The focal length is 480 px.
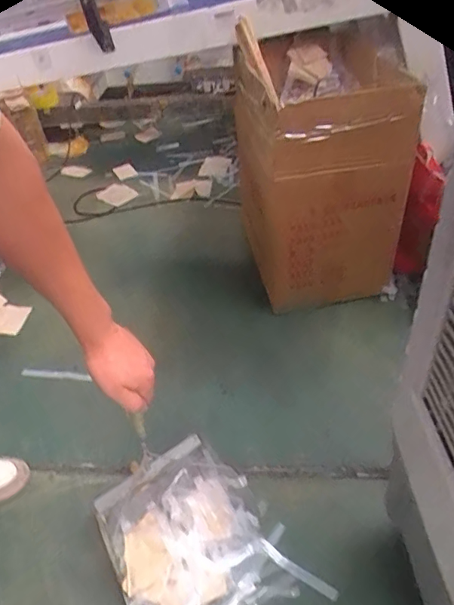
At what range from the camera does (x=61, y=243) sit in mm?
462

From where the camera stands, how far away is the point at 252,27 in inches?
44.91

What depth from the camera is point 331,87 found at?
1.191 m

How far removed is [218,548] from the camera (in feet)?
3.016

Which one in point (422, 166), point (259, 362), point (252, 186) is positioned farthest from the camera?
point (259, 362)

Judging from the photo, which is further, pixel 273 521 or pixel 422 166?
pixel 422 166

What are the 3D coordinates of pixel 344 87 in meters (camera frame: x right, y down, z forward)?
(0.302, -0.554, 1.246)

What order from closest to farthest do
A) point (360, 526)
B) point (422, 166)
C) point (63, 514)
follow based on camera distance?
point (360, 526)
point (63, 514)
point (422, 166)

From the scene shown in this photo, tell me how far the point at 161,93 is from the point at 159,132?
0.190m

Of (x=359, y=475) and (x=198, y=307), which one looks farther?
(x=198, y=307)

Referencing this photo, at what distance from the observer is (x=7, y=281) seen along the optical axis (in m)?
1.531

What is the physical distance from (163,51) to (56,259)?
105.6 cm

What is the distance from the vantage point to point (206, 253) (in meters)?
1.602

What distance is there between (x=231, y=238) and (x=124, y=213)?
448mm

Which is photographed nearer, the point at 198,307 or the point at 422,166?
the point at 422,166

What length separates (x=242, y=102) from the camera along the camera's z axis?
125.9 centimetres

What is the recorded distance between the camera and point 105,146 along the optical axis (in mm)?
2092

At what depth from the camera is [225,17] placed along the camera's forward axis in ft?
3.890

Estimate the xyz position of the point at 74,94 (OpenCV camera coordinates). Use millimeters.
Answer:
(-665, -905, 2107)

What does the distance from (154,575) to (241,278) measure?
85.5cm

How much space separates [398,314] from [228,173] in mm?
894

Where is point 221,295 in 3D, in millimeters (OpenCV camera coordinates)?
(-18, -23, 1539)

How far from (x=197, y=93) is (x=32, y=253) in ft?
6.065
